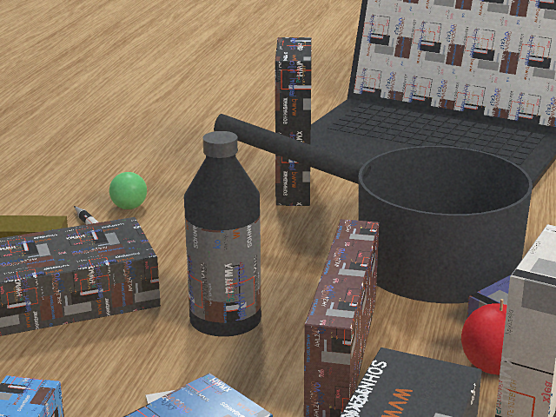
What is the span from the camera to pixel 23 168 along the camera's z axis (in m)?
1.285

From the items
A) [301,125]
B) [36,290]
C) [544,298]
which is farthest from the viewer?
[301,125]

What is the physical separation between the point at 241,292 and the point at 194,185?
4.18 inches

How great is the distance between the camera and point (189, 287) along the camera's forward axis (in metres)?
0.934

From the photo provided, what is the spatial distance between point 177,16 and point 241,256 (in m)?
1.115

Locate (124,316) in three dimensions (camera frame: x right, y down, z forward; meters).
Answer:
(-0.144, 0.102, 0.965)

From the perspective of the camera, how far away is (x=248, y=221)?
89.5 centimetres

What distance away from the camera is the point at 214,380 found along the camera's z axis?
665 millimetres

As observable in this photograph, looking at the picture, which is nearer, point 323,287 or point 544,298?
point 544,298

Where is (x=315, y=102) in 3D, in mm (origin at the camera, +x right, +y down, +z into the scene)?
(55, -154, 1498)

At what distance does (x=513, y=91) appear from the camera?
137.0 cm

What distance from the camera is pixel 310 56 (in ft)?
3.690

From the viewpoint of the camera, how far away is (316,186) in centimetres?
123.2

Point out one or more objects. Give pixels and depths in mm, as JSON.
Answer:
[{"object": "pot", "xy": [432, 184], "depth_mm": 1109}, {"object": "laptop", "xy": [450, 82], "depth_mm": 1408}]

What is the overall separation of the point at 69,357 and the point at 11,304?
7.5cm

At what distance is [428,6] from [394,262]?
0.547 meters

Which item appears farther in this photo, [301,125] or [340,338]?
[301,125]

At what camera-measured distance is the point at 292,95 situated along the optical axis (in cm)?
112.4
